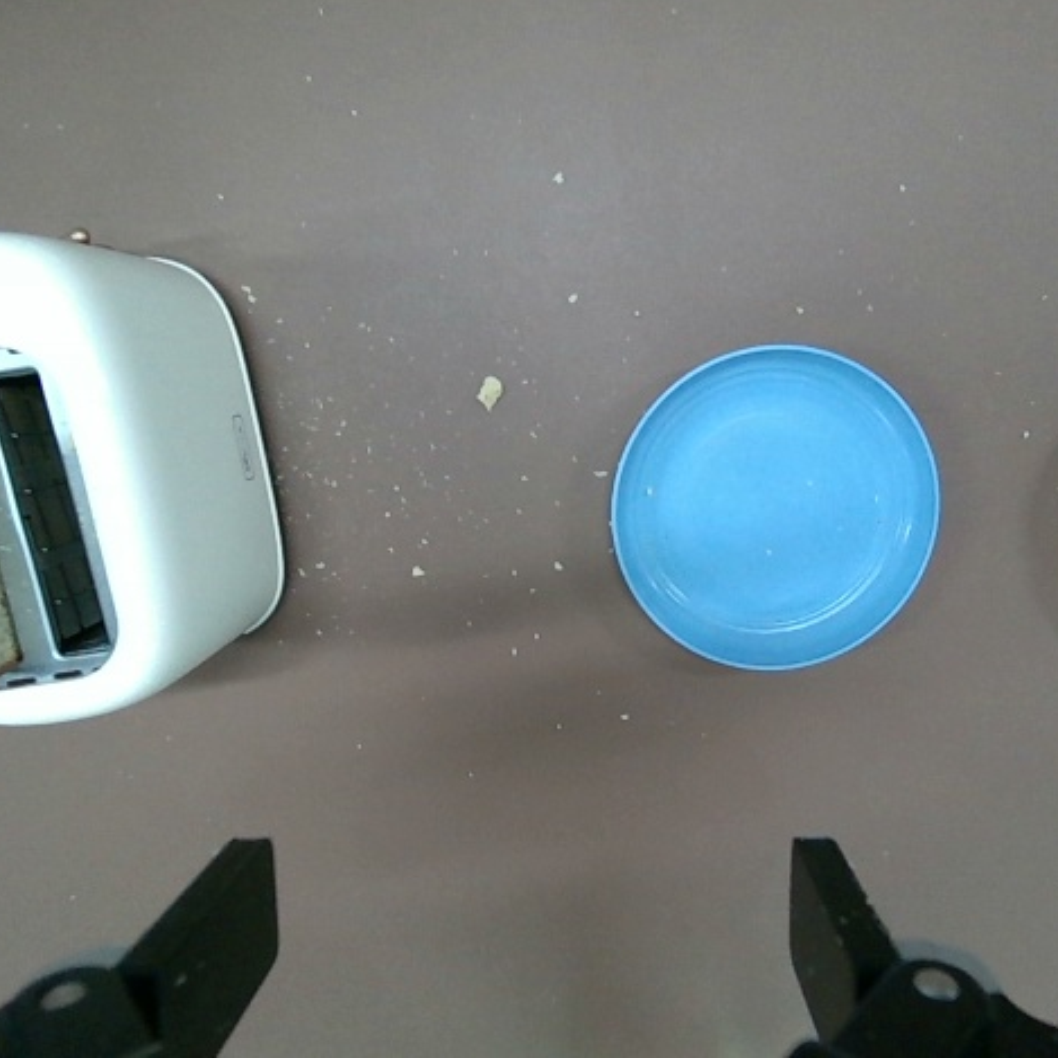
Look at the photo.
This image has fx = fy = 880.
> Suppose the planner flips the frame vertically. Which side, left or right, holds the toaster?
left
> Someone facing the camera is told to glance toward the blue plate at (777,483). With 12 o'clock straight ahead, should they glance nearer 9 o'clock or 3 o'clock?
9 o'clock
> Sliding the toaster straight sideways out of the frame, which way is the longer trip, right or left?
right
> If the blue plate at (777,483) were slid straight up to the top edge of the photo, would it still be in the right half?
yes
